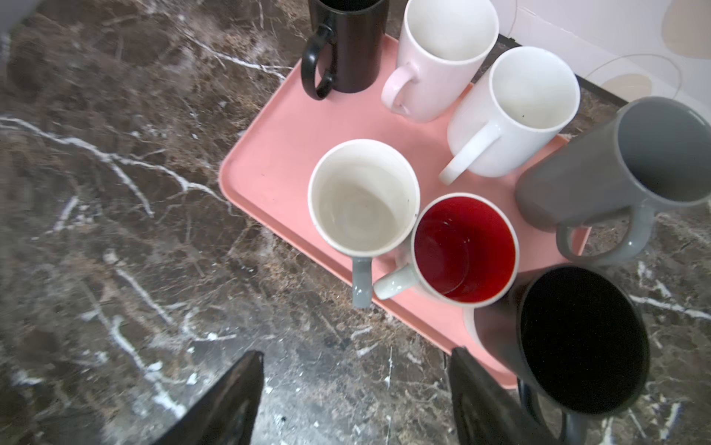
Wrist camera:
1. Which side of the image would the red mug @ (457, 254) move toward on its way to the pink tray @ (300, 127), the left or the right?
left
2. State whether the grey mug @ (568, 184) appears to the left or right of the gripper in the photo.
right
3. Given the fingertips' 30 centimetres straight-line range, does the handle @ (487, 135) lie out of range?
no
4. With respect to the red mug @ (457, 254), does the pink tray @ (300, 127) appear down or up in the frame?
up
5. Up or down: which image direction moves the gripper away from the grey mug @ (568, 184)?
down
